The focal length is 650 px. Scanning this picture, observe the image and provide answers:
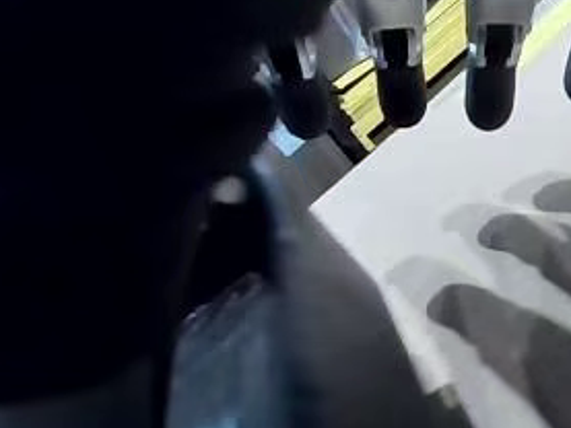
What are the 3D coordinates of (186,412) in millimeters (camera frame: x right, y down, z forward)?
(-24, 50, 167)

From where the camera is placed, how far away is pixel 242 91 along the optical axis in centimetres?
6.6

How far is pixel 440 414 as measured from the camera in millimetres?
124

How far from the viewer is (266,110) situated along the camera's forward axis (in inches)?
2.72

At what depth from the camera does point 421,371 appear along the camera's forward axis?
140 millimetres

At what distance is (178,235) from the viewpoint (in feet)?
0.210

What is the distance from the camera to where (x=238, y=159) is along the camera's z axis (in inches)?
2.67

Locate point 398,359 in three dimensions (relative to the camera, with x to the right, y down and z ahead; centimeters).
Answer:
(2.6, 3.4, 14.7)

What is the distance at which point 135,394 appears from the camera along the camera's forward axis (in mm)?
67

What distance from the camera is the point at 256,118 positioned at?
6.8 cm

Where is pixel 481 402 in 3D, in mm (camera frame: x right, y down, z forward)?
(37, 36, 119)

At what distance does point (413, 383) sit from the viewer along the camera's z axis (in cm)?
13.7
